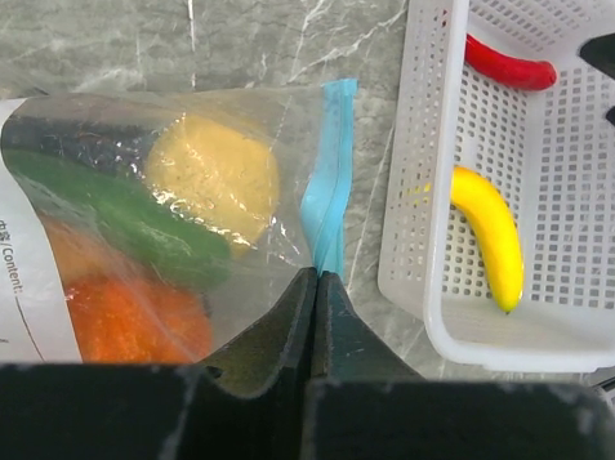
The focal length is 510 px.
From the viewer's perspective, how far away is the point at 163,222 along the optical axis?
0.800 ft

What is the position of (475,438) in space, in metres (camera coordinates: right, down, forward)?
(0.010, 0.013, 0.030)

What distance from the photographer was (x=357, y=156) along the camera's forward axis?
41.7 centimetres

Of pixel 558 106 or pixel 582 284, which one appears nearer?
pixel 582 284

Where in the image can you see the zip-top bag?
(285, 123)

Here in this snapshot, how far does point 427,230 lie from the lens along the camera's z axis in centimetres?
33.0

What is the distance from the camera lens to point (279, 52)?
0.381 m

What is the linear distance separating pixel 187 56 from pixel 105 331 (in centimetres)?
20.6

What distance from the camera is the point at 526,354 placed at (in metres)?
0.359

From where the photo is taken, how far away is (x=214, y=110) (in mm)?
328

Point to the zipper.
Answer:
[333, 153]

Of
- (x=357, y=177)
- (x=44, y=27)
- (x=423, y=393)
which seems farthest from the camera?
(x=357, y=177)

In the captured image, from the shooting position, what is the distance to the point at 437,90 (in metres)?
0.358

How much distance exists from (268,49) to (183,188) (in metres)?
0.173

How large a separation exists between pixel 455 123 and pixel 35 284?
0.840 feet

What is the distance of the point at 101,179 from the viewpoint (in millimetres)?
235

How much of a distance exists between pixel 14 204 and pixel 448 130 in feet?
0.803

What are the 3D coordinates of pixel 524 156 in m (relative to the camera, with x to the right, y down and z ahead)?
(0.231, -0.079, 0.522)

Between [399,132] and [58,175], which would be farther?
[399,132]
